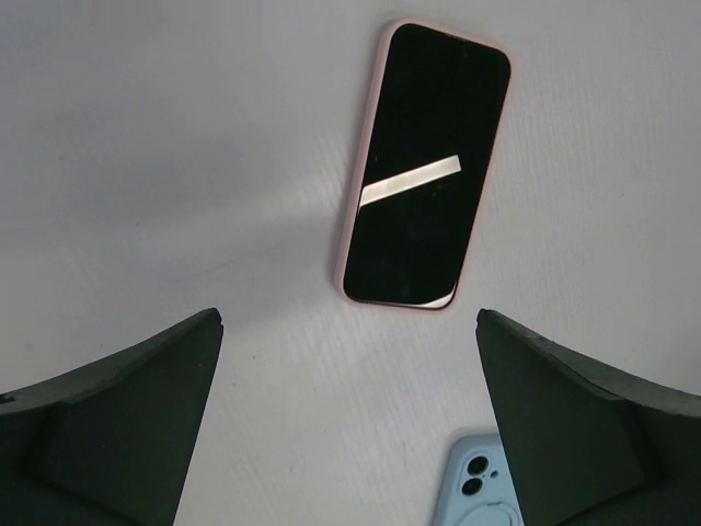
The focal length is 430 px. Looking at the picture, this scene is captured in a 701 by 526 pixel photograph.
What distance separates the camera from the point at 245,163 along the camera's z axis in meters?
0.22

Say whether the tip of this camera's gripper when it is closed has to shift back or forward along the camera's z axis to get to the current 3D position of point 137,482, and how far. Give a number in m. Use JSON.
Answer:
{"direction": "back", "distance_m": 0.056}

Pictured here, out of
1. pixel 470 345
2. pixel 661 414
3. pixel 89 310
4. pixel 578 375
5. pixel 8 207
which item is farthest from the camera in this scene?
pixel 470 345

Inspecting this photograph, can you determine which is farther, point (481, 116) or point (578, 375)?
point (481, 116)

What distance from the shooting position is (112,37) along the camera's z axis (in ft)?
0.63

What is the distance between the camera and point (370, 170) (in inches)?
9.08

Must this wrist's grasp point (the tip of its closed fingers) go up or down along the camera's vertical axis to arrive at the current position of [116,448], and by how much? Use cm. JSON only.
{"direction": "down", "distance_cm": 1.9}

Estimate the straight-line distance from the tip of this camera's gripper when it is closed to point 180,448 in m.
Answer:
0.07

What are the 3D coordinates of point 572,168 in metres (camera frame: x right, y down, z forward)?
(0.137, -0.064, 0.268)

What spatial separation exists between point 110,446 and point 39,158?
0.563 ft

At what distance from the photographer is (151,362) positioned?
0.10 meters

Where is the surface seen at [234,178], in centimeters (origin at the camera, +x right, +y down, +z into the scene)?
(-6.0, -4.7, 21.9)

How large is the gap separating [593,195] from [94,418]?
0.29 metres

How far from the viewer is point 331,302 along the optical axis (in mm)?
250

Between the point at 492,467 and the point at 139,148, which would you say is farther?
the point at 492,467

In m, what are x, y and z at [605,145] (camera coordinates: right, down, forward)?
(0.159, -0.079, 0.269)

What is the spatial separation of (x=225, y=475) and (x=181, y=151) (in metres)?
0.19

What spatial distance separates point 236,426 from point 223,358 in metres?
0.04

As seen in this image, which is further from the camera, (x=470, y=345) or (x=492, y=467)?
(x=492, y=467)

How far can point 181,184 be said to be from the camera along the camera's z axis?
0.21 m

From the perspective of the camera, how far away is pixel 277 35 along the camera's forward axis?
0.21 m

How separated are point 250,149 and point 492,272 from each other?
163 mm

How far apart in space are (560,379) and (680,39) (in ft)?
0.95

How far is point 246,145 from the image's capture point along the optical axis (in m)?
0.22

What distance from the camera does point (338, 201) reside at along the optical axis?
0.773ft

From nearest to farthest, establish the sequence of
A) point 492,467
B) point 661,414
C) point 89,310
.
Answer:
point 661,414 < point 89,310 < point 492,467

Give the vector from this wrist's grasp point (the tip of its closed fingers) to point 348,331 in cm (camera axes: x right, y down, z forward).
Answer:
(-0.1, 2.0, 10.8)
